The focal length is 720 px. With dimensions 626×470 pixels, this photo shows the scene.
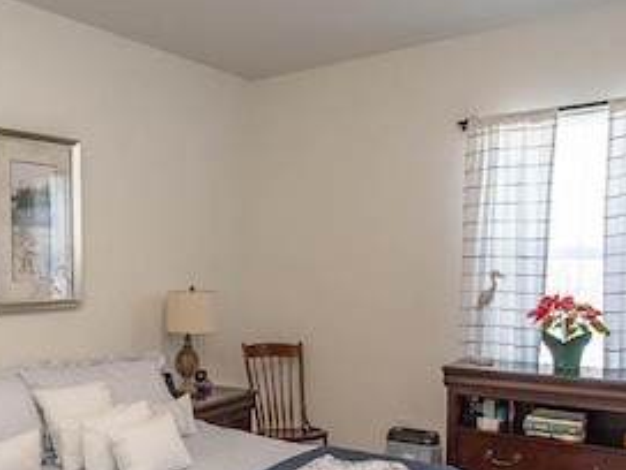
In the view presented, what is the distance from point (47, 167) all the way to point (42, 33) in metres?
0.69

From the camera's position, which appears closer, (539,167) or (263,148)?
(539,167)

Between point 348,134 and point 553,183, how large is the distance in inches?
50.7

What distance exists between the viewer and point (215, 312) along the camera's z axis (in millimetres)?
4299

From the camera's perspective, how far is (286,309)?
5128 millimetres

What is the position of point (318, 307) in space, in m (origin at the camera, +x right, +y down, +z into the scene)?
(0.02, 0.51, 5.01)

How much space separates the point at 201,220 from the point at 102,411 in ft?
7.04

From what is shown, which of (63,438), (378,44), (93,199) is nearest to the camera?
(63,438)

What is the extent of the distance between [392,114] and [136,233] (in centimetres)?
179

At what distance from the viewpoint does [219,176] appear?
5.11 m

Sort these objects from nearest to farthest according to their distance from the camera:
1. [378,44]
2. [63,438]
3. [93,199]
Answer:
[63,438] < [93,199] < [378,44]

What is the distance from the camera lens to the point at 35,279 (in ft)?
11.6

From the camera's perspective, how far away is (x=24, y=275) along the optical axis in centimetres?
348

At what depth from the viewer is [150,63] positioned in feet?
14.6

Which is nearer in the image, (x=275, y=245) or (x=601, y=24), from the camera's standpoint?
(x=601, y=24)

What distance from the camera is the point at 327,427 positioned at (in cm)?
495

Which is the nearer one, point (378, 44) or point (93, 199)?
point (93, 199)

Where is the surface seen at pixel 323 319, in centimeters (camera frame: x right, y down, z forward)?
(5, 58, 499)

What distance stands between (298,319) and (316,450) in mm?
2001

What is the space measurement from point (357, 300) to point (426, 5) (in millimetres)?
1824

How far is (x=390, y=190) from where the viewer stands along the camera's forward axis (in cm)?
483

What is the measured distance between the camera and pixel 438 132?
4702mm

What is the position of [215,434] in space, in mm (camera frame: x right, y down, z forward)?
(-466, 955, 3338)
